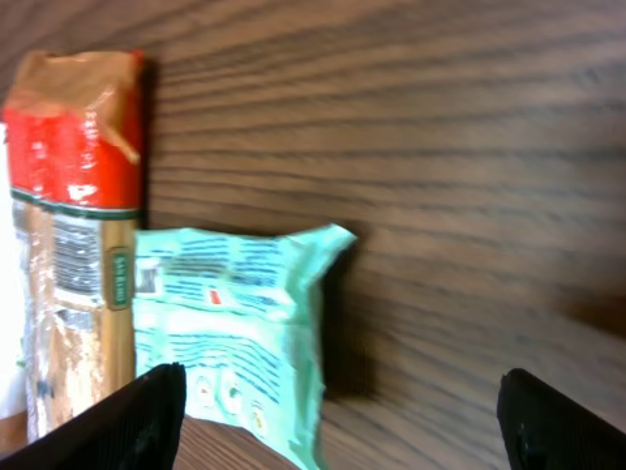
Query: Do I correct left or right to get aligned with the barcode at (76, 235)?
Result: left
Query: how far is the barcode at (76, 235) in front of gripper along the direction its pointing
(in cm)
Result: 10.4 centimetres
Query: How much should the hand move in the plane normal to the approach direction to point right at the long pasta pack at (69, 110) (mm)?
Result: 121 millimetres left, then 44 millimetres up
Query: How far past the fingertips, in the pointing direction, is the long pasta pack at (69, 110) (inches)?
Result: 4.6 inches
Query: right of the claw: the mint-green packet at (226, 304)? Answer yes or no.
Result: no
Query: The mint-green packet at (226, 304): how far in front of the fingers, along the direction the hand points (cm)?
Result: 5.5 centimetres
